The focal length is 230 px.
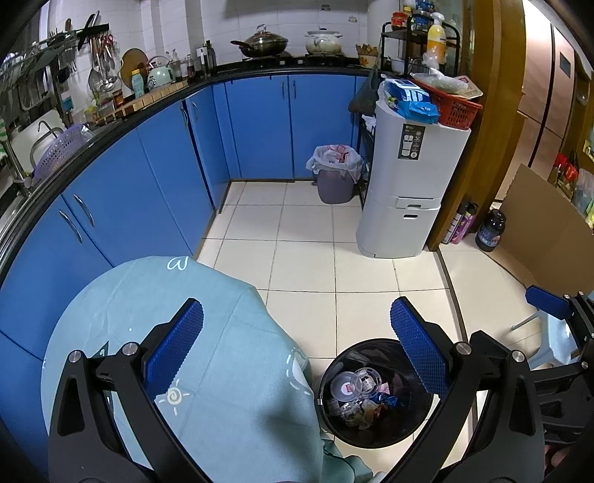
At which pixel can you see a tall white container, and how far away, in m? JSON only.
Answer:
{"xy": [408, 186], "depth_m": 0.788}

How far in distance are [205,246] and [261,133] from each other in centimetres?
75.6

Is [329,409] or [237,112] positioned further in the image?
[237,112]

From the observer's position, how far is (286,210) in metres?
1.371

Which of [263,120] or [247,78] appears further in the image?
[263,120]

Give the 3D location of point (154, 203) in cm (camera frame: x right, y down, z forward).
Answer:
(-54.3, -13.8, 75.2)

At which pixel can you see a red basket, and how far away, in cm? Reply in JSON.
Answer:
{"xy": [453, 104], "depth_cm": 50.0}

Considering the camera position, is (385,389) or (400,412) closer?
(400,412)

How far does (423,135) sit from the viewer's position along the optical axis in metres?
0.614

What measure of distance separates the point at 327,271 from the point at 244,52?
4.669 feet

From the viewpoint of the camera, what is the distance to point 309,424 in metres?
0.193

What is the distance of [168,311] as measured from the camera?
29.9 centimetres

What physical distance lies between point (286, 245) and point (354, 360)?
29.30 inches

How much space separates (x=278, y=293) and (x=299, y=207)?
0.596m

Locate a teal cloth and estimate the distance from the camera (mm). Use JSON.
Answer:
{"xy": [223, 372], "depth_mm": 239}

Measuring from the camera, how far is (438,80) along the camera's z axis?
523 millimetres

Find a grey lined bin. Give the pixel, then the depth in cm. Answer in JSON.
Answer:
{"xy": [334, 175], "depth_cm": 124.3}

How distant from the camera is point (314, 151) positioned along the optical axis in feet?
4.530

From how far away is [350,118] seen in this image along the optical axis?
1.193 metres

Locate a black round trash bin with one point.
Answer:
(375, 438)

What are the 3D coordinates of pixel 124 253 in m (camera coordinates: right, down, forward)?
(-0.558, 0.046, 0.590)

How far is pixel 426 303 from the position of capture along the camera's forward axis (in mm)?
900
